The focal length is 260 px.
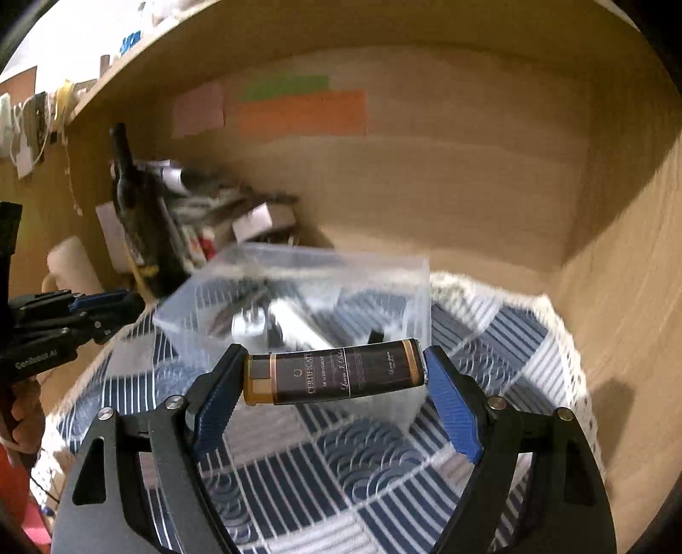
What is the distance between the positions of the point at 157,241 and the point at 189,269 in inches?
2.92

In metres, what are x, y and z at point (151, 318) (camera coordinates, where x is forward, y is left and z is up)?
(0.315, 0.268, -0.053)

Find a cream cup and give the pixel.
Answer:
(73,264)

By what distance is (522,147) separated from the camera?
0.750 feet

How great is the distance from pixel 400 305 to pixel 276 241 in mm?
198

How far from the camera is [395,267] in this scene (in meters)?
0.286

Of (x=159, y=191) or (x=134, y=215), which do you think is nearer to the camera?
(x=134, y=215)

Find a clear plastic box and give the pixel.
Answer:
(239, 294)

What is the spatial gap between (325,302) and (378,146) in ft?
0.703

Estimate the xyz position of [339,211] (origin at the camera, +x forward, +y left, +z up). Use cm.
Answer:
(37.9, -0.8, 10.5)

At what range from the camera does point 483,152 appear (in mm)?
256

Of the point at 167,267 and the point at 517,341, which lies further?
the point at 167,267

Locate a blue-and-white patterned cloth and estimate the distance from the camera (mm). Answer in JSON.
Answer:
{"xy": [362, 460], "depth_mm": 174}

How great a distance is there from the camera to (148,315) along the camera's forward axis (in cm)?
32.0

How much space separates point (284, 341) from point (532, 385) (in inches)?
10.54

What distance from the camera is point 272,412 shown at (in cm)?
21.2

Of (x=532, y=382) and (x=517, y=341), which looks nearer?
(x=532, y=382)

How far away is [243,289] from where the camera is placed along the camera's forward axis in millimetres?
358

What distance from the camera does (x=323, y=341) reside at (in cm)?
24.2

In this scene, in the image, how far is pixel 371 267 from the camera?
0.996 ft

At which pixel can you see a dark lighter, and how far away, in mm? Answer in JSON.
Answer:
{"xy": [337, 372], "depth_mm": 107}
